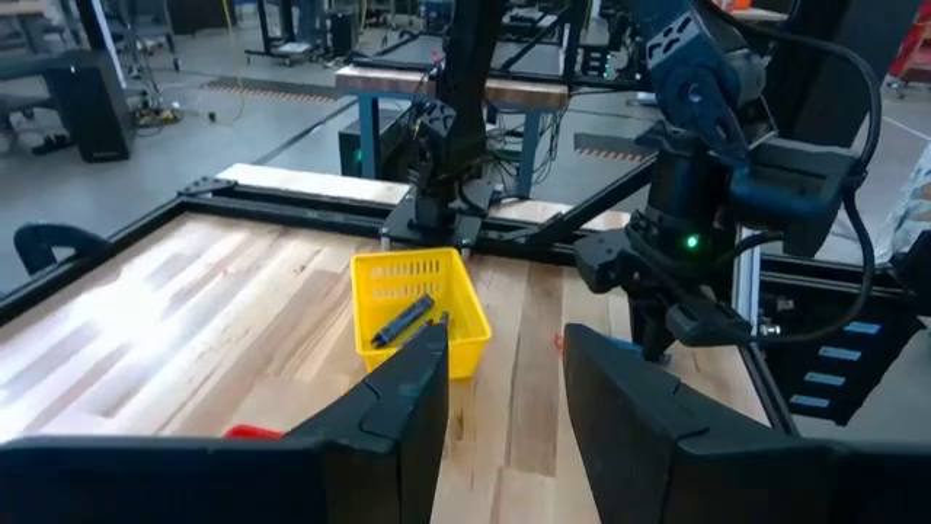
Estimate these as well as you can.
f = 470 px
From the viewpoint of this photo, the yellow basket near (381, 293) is 20.3 in away.
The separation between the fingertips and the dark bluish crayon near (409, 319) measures 15.1 in.
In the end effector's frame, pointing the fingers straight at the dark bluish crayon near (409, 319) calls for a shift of 2.8 in left and 6.3 in down.
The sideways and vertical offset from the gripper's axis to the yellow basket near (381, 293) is 4.2 in left and 5.9 in down.
